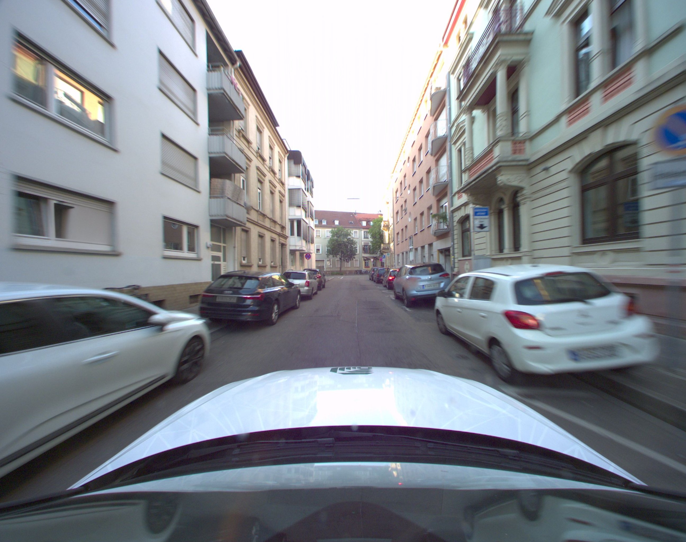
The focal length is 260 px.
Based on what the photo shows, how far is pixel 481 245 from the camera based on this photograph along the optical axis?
455 inches

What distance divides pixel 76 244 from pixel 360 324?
6860 millimetres

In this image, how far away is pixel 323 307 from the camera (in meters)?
10.0

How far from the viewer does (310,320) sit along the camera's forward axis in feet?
25.0

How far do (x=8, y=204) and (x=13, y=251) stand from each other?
0.82 metres

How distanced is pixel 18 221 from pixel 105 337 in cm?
471

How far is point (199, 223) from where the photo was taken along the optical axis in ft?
33.9

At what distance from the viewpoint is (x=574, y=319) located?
3.04 meters

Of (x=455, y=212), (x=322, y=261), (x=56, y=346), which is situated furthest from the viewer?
(x=322, y=261)

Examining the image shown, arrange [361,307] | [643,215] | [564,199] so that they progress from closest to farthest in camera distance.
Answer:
[643,215], [564,199], [361,307]

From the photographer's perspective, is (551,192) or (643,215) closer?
(643,215)

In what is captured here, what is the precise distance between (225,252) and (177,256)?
4195mm

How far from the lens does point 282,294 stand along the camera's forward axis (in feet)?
25.6

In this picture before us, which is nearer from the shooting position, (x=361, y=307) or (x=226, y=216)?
(x=361, y=307)

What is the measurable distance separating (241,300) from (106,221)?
4.26m

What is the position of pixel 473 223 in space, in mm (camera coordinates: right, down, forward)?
(3627, -1299, 7379)

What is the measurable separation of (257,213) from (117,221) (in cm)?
996

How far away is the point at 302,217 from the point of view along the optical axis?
80.2 feet

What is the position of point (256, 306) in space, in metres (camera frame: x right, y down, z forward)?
(-2.30, 0.93, 6.45)

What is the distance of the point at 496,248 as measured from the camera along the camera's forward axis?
10.5 metres

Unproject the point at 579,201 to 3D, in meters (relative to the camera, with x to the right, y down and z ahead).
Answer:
(6.14, -1.79, 6.80)

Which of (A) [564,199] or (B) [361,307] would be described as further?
(B) [361,307]

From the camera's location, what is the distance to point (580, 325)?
9.91 ft
